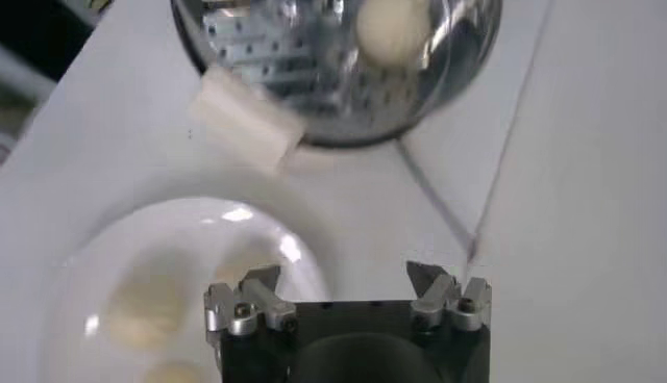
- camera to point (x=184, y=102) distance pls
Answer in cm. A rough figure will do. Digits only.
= 44
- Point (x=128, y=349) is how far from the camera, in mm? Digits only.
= 390
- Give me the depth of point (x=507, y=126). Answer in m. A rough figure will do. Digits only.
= 0.58
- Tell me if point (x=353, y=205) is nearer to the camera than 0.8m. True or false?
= true
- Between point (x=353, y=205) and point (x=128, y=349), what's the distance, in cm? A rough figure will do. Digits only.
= 32
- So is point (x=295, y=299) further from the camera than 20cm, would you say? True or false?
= true
